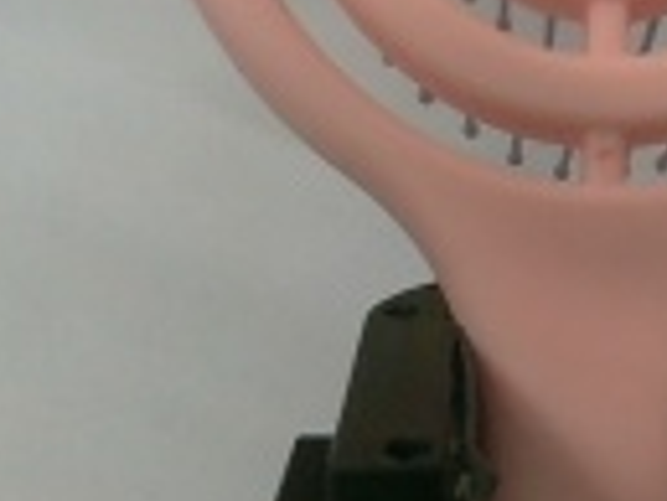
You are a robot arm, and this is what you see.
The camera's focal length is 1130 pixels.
Input: From the camera, how far is the point at 209,271? Roughly is fine.
Output: 20cm
Input: How far away from the viewer does the point at 131,209 sit? Roughly is fine.
Output: 21cm
Input: ok so the point at 69,54 and the point at 193,296, which one is further away from the camera in this shot
Output: the point at 69,54
